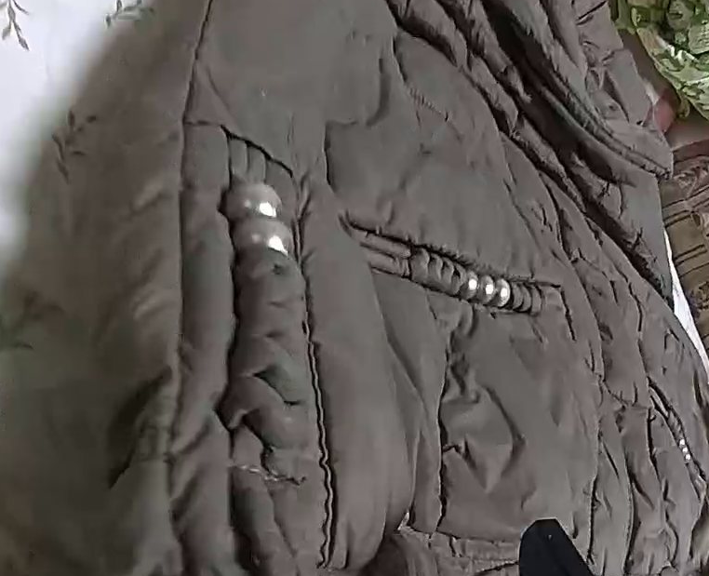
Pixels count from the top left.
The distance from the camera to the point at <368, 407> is 12.6 centimetres.
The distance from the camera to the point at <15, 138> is 12.8 centimetres.
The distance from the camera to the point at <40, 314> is 11.6 centimetres.
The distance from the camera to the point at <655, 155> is 42.1 centimetres.
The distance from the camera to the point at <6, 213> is 11.9 centimetres.
